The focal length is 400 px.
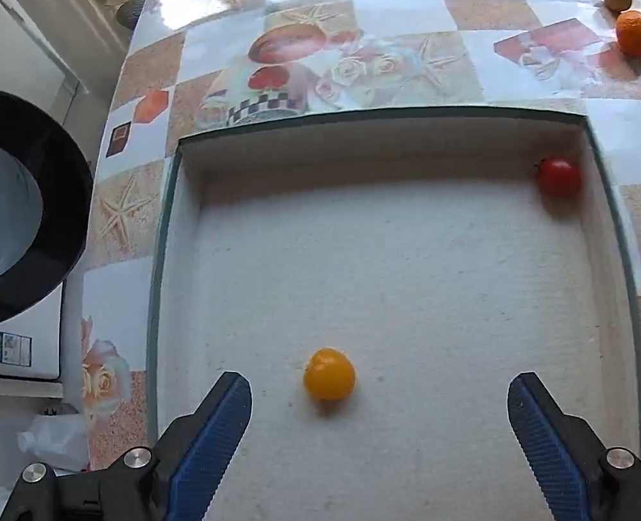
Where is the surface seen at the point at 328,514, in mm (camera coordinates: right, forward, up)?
(0, 154, -115)

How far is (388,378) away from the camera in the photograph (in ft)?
0.551

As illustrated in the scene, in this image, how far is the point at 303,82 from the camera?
230mm

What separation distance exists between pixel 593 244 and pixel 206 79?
25.8 cm

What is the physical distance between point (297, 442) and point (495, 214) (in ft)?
0.475

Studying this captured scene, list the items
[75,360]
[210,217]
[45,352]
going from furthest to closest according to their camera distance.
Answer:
[75,360]
[45,352]
[210,217]

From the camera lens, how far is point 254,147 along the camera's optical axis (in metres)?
0.198

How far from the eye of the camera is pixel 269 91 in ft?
0.763

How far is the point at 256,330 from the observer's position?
7.38 inches

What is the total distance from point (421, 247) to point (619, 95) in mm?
180

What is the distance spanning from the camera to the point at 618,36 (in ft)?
0.624

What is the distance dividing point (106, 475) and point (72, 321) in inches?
38.47

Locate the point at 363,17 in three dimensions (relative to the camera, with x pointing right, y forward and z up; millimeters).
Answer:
(24, 240, 170)

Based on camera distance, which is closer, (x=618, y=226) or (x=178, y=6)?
(x=618, y=226)

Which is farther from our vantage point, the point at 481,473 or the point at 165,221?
the point at 165,221

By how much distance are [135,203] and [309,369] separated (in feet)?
0.506

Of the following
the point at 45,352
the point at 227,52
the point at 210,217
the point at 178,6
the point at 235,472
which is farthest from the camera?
the point at 45,352

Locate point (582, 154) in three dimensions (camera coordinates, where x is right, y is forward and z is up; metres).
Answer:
(0.127, 0.159, 0.054)

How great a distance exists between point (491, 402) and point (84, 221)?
1.997ft

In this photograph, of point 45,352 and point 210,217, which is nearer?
point 210,217

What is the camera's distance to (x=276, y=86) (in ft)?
0.763

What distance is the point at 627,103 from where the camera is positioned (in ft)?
0.614

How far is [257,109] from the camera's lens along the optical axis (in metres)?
0.230
